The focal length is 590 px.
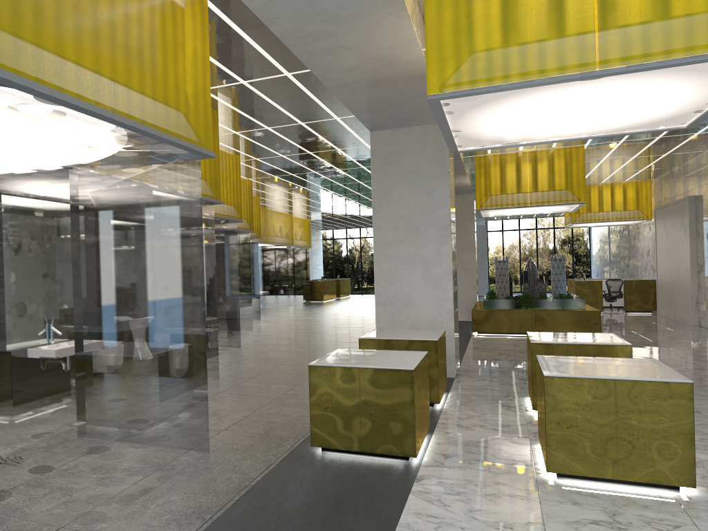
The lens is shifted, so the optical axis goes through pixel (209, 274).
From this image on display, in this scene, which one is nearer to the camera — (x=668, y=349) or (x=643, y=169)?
(x=668, y=349)

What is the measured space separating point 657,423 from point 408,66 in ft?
18.6

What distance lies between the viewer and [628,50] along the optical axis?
5.49 metres

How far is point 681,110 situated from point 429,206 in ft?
18.2

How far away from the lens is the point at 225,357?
53.0 feet

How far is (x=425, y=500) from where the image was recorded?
19.4 ft

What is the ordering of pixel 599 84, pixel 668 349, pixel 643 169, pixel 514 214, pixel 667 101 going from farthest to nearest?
pixel 643 169
pixel 514 214
pixel 668 349
pixel 667 101
pixel 599 84

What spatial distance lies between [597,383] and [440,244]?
21.7ft

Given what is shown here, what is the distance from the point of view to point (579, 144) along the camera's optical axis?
58.2ft

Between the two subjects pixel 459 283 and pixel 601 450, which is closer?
pixel 601 450

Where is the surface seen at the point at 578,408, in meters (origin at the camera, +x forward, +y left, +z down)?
(6.23, -3.87, 1.42)

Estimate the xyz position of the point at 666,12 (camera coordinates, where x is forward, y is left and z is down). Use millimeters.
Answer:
(5363, -4149, -2385)

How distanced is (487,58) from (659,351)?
13.3 m

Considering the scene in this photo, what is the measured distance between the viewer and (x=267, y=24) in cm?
721

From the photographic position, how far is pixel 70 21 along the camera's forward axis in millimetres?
5208

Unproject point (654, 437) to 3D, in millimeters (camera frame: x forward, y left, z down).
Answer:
(5941, -4462, 1639)

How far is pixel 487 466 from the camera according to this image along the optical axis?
22.6 feet

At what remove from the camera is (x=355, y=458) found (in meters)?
7.33

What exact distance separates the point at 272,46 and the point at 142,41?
12.2ft

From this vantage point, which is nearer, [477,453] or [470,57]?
[470,57]

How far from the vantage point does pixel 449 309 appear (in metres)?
12.4

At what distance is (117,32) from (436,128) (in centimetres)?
874

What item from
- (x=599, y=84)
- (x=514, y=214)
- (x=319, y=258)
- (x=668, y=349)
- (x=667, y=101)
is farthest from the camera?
(x=319, y=258)
